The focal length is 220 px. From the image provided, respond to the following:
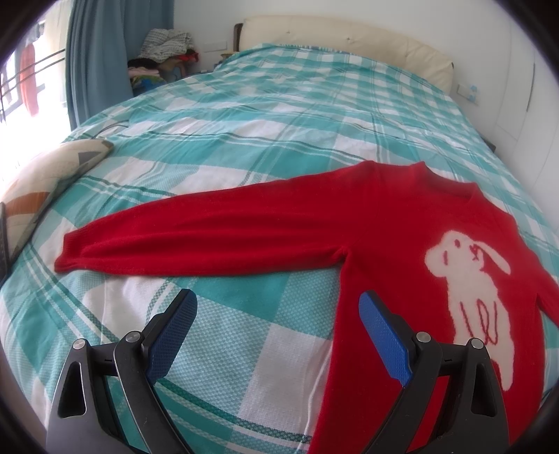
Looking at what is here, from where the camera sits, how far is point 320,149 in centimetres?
30.3

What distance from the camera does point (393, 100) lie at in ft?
2.51

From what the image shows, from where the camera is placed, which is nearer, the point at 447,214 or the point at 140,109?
the point at 447,214

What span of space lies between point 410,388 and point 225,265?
0.15m

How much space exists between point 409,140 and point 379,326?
18.00 inches

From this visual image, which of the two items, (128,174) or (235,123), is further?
(235,123)

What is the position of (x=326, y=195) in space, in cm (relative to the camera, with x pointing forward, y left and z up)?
(23.2, -5.5, 4.0)

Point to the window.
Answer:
(20, 80)

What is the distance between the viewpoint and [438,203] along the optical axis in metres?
0.24

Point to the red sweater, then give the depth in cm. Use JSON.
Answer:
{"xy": [384, 222], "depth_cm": 20.9}

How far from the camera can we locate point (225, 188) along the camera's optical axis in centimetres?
24.1

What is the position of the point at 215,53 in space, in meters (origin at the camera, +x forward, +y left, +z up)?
(1.376, 0.551, 1.597)

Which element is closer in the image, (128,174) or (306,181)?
(306,181)

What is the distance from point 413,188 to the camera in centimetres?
24.9

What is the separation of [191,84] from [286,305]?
1.06 m

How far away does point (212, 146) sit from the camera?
31.0 cm

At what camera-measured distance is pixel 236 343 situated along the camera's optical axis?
0.424ft

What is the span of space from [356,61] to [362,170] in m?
1.17

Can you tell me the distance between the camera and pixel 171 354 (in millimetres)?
74
